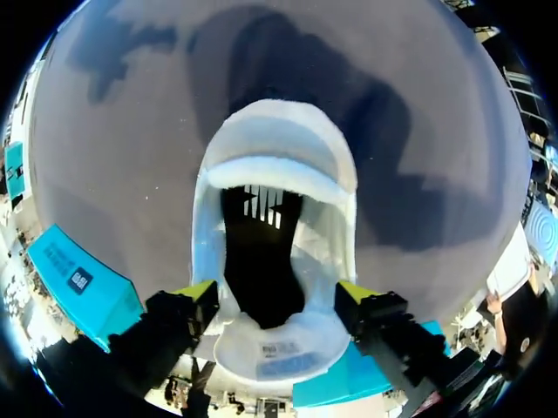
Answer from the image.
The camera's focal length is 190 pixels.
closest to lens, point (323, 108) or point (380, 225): point (323, 108)
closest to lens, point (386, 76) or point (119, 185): point (386, 76)
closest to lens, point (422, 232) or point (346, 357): point (422, 232)
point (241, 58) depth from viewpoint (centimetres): 11.5
